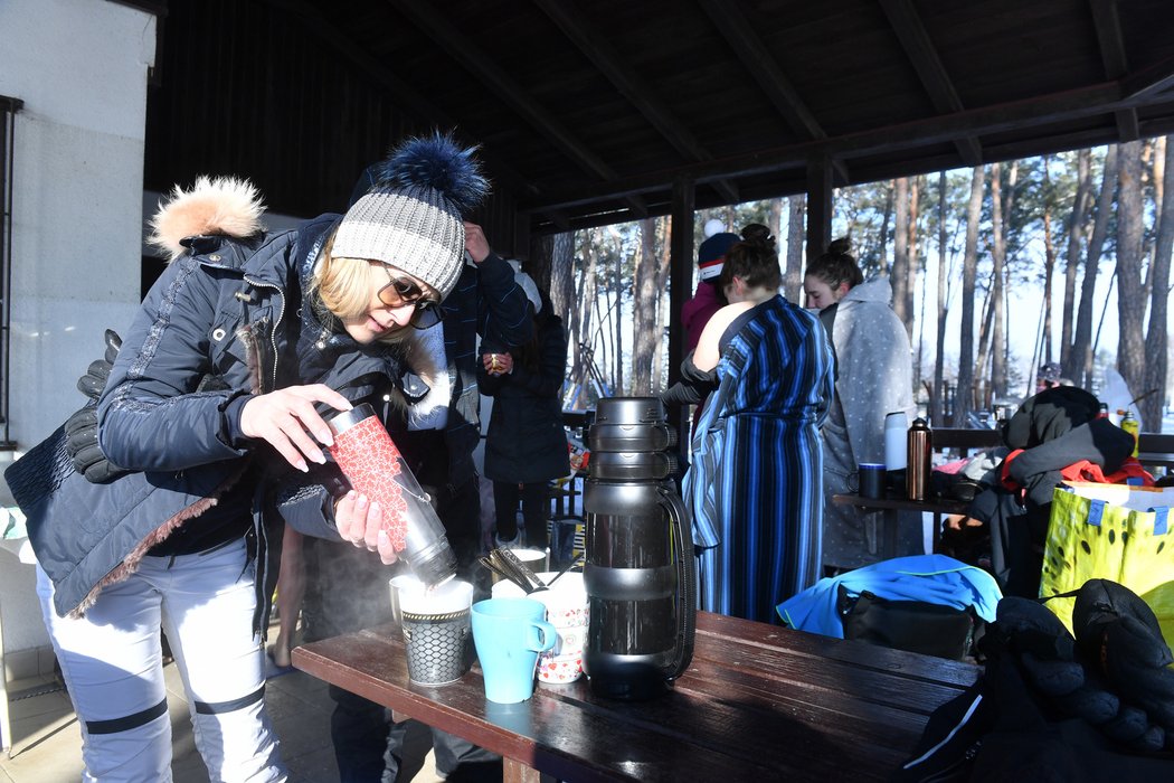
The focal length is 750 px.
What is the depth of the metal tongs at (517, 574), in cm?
141.6
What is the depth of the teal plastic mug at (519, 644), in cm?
116.2
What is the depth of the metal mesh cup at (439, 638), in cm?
123.4
